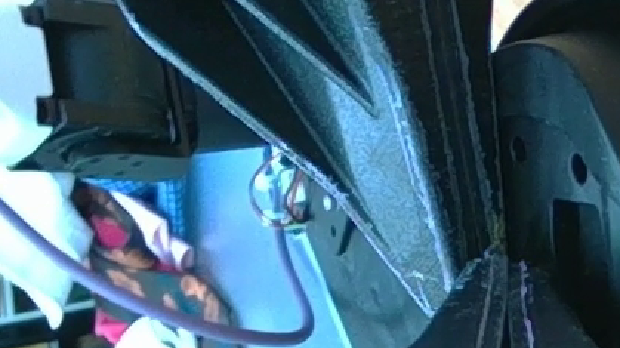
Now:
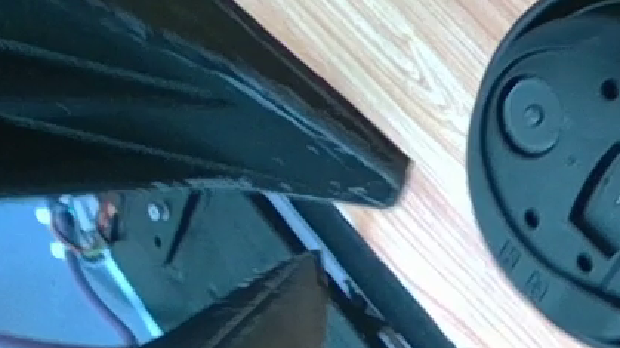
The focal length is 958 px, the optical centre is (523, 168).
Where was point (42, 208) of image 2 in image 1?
[262, 174]
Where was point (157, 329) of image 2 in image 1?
[338, 313]
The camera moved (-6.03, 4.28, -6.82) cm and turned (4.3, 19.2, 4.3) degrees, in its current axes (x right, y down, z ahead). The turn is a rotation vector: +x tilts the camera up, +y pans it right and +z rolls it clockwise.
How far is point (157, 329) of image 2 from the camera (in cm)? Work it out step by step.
Match in image 1: (338, 313)
Lens distortion: small
Without the rotation = (338, 313) rotated by (-4.3, -19.2, -4.3) degrees = (-22, 442)
Shift in x = -22 - 157 = -179 px
Pixels from centre = -22 - 523 = -545 px
Depth = (focal length * move right - pixels from centre * move ahead) / shift = (958 * (-6.03) - (-545) * (-6.82)) / (-179) = (-5776.74 - 3716.9) / (-179) = -9493.64 / (-179) = 53.0 cm
